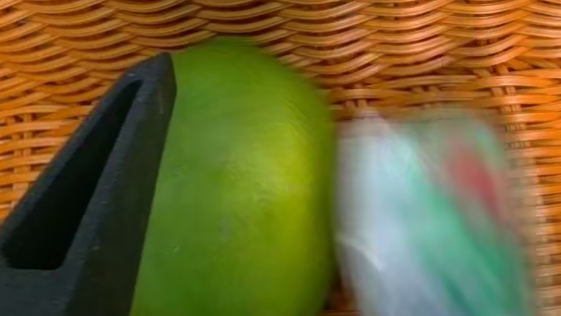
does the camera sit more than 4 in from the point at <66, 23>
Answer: Yes.
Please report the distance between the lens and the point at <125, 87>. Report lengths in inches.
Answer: 4.3 in.
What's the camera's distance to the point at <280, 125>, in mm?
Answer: 159 mm.
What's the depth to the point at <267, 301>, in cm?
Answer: 15.7 cm.
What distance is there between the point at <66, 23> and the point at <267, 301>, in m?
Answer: 0.099 m.
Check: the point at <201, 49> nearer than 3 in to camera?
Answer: No.
